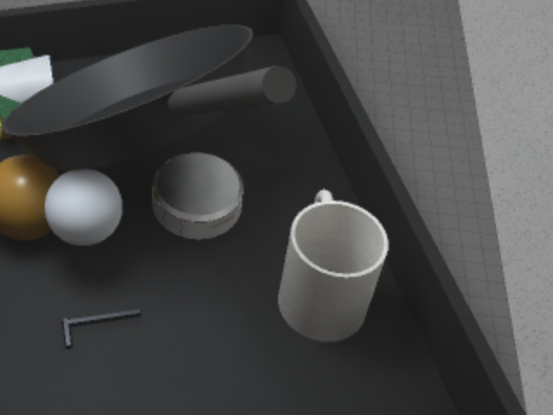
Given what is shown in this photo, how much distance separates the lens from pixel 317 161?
86.4cm

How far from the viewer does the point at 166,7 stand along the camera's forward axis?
911 millimetres

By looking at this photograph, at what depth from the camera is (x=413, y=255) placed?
2.410ft

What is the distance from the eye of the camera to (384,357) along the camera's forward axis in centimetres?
73.0

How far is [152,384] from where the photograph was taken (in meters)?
0.685

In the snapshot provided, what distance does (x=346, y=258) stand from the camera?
75.5 centimetres

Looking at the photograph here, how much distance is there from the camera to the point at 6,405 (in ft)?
2.152

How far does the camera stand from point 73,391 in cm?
67.2

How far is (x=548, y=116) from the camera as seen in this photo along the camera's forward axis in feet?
7.367
